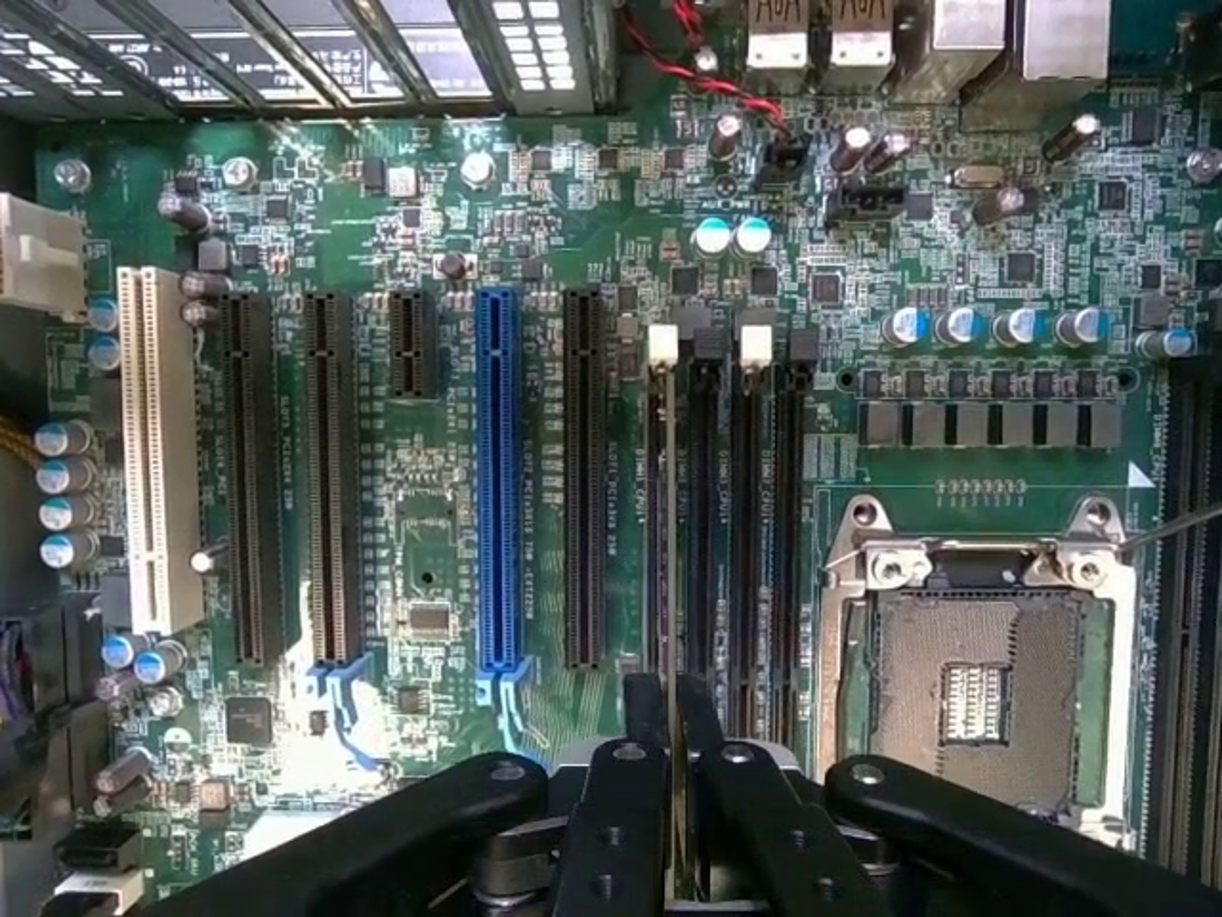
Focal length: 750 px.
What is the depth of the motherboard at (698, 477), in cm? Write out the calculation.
Physical span ≈ 27.2 cm
Edges: (44, 508), (1165, 455)
Span in pixels = √((1165 − 44)² + (508 − 455)²) = 1122 px
Distance from the camera = focal length × physical span / span in pixels = 750 × 27.2 / 1122 = 18.2 cm
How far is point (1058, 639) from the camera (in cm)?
18.1
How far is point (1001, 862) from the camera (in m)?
0.082
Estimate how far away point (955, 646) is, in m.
0.182
